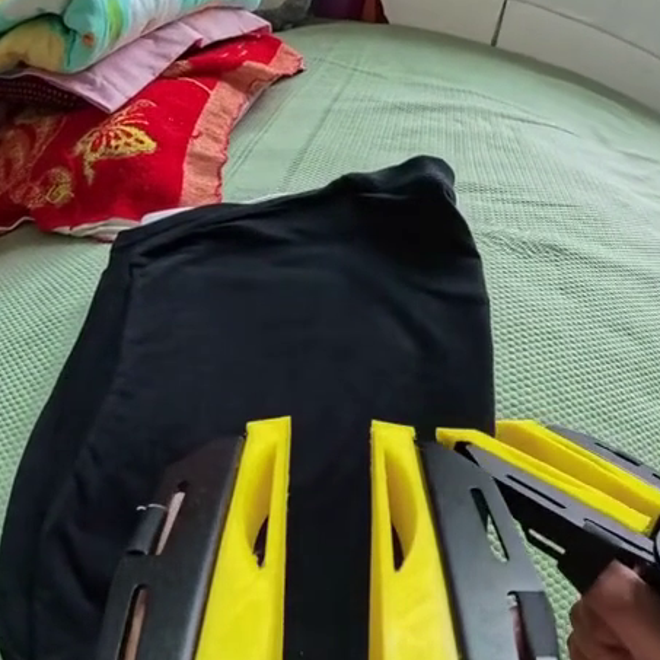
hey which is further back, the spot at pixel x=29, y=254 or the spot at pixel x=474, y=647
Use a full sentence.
Seen from the camera, of the spot at pixel x=29, y=254 and the spot at pixel x=474, y=647 the further one is the spot at pixel x=29, y=254.
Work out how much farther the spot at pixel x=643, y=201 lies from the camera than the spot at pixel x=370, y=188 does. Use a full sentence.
In this image, the spot at pixel x=643, y=201 is behind the spot at pixel x=370, y=188 by roughly 24.7 centimetres.
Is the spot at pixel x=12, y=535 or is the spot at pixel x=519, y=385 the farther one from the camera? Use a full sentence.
Between the spot at pixel x=519, y=385 and the spot at pixel x=12, y=535, the one that lies farther from the camera is the spot at pixel x=519, y=385.
